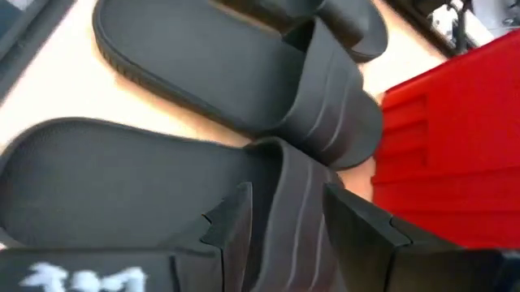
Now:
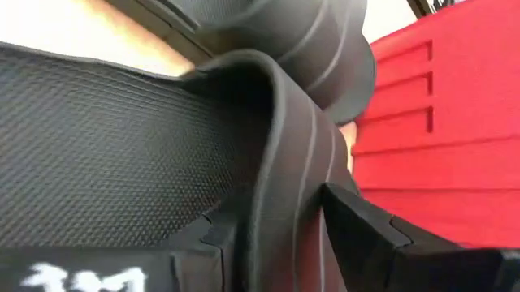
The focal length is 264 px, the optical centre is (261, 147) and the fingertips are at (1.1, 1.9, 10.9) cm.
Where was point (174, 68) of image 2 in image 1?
[242, 144]
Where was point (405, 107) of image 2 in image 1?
[409, 147]
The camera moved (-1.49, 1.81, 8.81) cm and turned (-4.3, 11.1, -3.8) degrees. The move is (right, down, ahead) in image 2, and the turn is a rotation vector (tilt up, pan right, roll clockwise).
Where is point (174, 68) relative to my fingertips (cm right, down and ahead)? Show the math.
Match in image 1: (242, 144)
Lens distortion: small
Without the rotation = (242, 144) rotated by (4.3, -11.1, 3.8) degrees = (190, 121)
Parallax in y = 121 − 68 = 53 px
Pixels from centre = 121 − 147 = -26 px
Depth = (focal length × move down − pixels from centre × move ahead) / parallax = (264 × 1.81 − (-26) × 8.81) / 53 = (477.84 − (-229.06)) / 53 = 706.9 / 53 = 13.3 cm
Right of the camera = (x − centre x) × depth / focal length = (174 − 261) × 13.3 / 264 = -4.4 cm
Down from the camera = (y − centre y) × depth / focal length = (68 − 147) × 13.3 / 264 = -4.0 cm
Offset = (right, down, depth) − fingertips = (-4.4, -4.0, 13.3) − (1.1, 1.9, 10.9) = (-5.5, -5.9, 2.4) cm
Between the fingers? no
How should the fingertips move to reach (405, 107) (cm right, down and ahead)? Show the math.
Match in image 1: (409, 147)
Lens distortion: small
Without the rotation = (409, 147) rotated by (4.3, -11.1, 3.8) degrees = (348, 135)
Parallax in x = 348 − 405 = -57 px
Pixels from centre = 348 − 261 = 87 px
Depth = (focal length × move right − pixels from centre × move ahead) / parallax = (264 × (-1.49) − 87 × 8.81) / (-57) = (-393.36 − 766.47) / (-57) = -1159.83 / (-57) = 20.3 cm
Right of the camera = (x − centre x) × depth / focal length = (405 − 261) × 20.3 / 264 = 11.1 cm
Down from the camera = (y − centre y) × depth / focal length = (107 − 147) × 20.3 / 264 = -3.1 cm
Offset = (right, down, depth) − fingertips = (11.1, -3.1, 20.3) − (1.1, 1.9, 10.9) = (10.0, -5.0, 9.4) cm
Between the fingers? no
